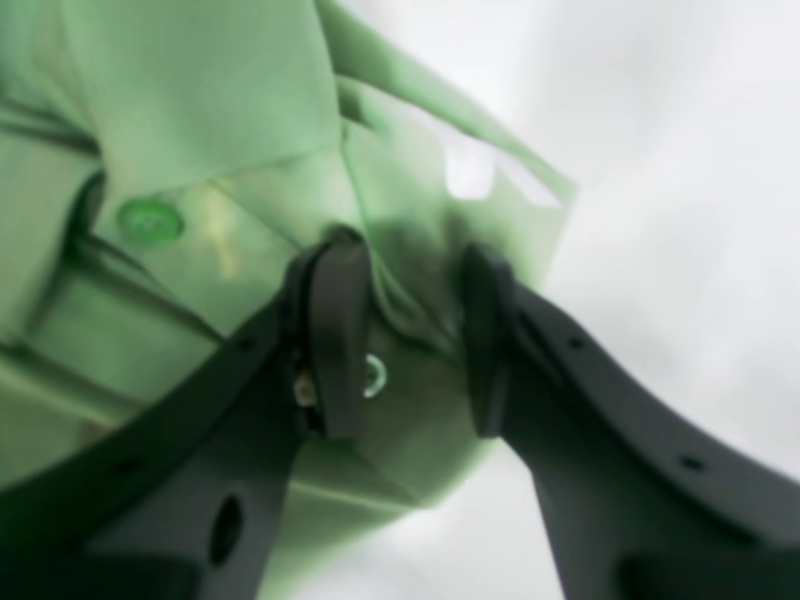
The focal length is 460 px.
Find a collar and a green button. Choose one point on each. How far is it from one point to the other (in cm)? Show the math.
Collar: at (212, 124), depth ≈ 11.4 cm
Green button: at (149, 222), depth ≈ 11.7 cm
Gap in the image plane ≈ 3.0 cm
Depth gap = 11.7 - 11.4 = 0.3 cm
Distance = √(gap in the image plane² + depth gap²) = √(3.0² + 0.3²) = 3.0 cm
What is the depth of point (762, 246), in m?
0.119
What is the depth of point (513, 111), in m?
0.130
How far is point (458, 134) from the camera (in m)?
0.119
